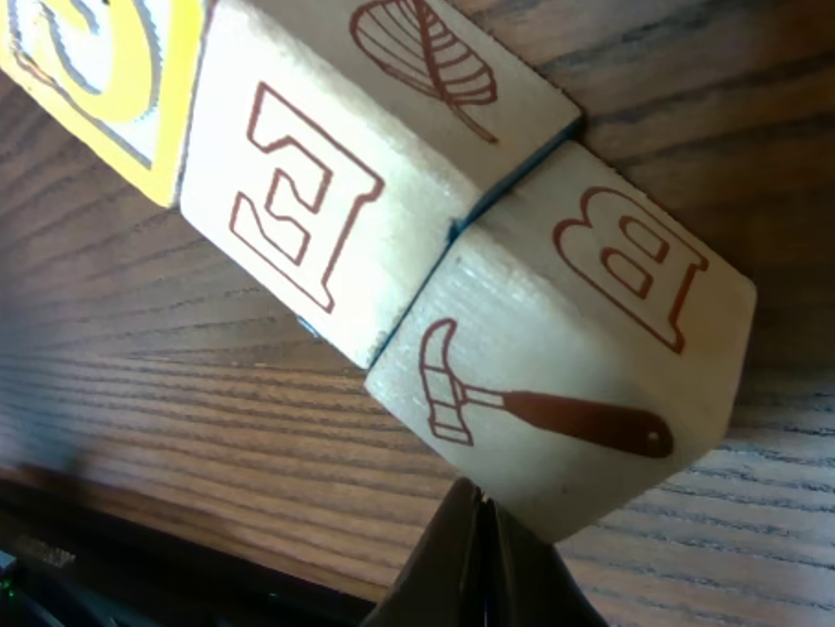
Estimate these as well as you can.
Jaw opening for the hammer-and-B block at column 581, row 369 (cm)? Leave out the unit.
3.1

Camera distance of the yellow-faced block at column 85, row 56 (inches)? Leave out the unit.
2.5

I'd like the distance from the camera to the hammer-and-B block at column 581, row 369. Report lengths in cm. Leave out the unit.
5.7

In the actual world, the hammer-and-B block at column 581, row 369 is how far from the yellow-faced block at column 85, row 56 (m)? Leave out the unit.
0.062

